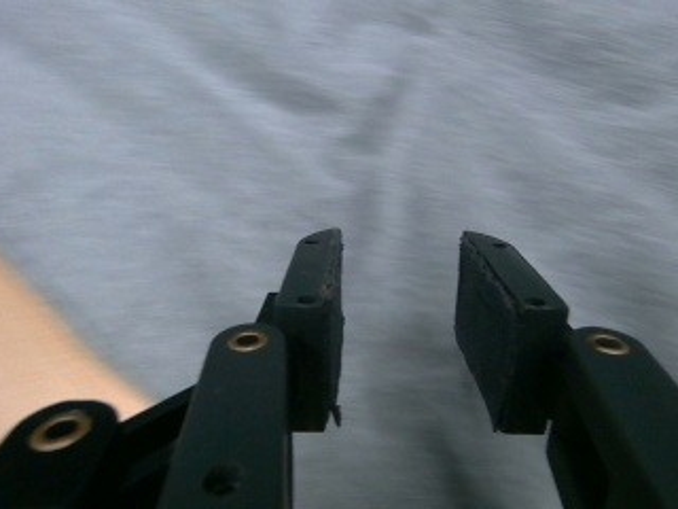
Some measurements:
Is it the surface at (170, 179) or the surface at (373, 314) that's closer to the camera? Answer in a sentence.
For the surface at (170, 179) versus the surface at (373, 314), closer to the camera is the surface at (373, 314).
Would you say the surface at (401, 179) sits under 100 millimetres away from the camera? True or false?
false
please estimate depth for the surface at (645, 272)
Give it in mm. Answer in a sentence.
The picture puts the surface at (645, 272) at a depth of 134 millimetres.
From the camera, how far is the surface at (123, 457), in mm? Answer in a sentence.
In camera coordinates, the surface at (123, 457) has a depth of 61 millimetres.
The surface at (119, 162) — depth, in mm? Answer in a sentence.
From the lens, the surface at (119, 162) is about 181 millimetres away.
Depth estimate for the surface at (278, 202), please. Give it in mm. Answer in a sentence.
From the lens, the surface at (278, 202) is about 163 millimetres away.
